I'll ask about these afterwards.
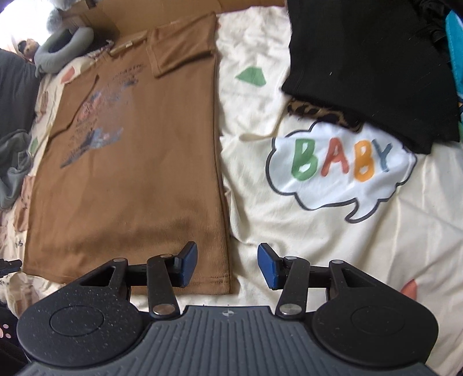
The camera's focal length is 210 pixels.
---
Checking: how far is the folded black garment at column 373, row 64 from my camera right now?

Approx. 7.1 inches.

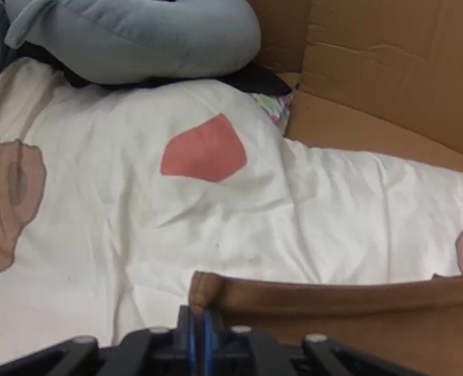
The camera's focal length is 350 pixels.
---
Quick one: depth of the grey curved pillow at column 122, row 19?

Approx. 9.5 inches.

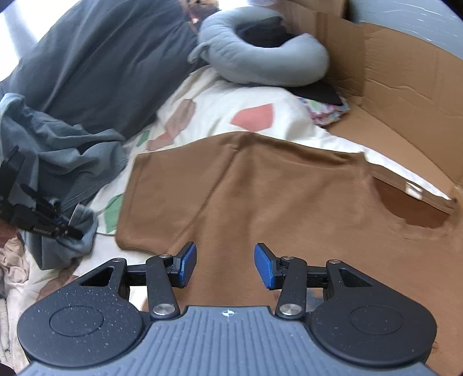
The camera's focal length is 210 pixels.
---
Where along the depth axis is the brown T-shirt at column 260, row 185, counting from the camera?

Approx. 11.6 inches.

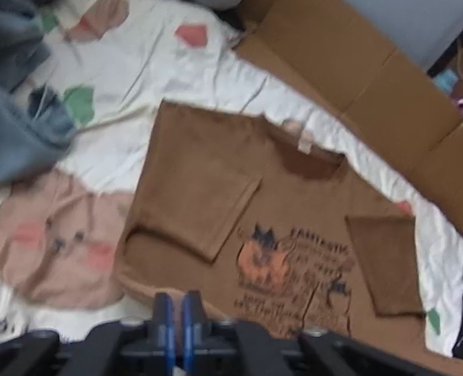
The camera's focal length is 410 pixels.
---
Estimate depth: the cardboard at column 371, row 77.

Approx. 33.3 inches.

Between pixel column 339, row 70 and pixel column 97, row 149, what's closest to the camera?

Pixel column 97, row 149.

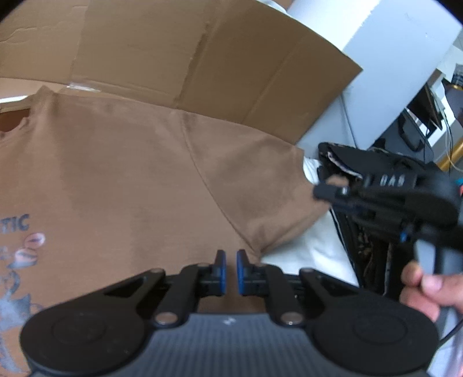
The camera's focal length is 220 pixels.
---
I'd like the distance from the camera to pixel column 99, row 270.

Approx. 4.5 inches.

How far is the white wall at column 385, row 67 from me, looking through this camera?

Approx. 9.9 inches.

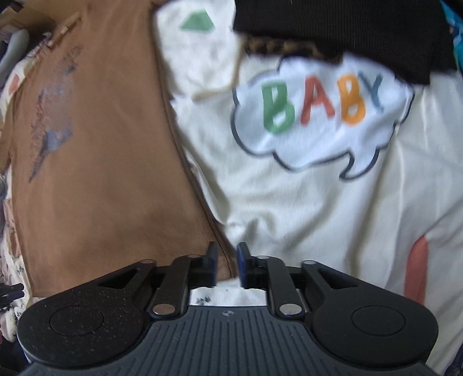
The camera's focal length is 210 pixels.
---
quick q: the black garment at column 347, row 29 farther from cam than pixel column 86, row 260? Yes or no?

No.

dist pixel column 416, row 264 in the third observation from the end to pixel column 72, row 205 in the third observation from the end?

Approx. 23.6 inches.

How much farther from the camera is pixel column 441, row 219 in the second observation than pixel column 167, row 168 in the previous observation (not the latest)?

3.4 inches.

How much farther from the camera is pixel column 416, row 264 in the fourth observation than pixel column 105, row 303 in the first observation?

25.2 inches.

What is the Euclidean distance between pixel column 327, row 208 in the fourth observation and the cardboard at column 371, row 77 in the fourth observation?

Approx. 14.4 inches.

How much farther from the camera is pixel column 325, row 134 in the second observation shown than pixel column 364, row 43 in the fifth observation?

7.3 inches.

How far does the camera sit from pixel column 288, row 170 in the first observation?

Approx. 9.0 inches.

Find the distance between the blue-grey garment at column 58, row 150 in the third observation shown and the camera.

Approx. 12.5 inches.

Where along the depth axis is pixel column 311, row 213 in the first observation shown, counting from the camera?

Approx. 8.0 inches.

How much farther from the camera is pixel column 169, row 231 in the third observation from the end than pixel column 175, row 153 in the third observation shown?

4.7 inches.

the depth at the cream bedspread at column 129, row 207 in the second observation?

Approx. 8.9 inches.

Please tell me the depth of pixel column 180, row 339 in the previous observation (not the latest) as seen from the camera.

Approx. 1.9 inches.

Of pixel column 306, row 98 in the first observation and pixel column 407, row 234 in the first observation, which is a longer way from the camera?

Pixel column 306, row 98 in the first observation.

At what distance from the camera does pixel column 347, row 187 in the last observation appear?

Approx. 5.9 inches.

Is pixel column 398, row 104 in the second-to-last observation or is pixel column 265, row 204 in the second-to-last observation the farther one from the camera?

Pixel column 398, row 104 in the second-to-last observation.

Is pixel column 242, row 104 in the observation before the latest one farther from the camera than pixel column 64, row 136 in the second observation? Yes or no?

Yes.

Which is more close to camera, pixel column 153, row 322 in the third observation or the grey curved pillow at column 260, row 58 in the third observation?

Pixel column 153, row 322 in the third observation.

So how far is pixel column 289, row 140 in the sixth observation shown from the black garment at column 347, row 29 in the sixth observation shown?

Approx. 4.9 inches.

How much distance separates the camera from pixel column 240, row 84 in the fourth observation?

Approx. 29.7 inches.

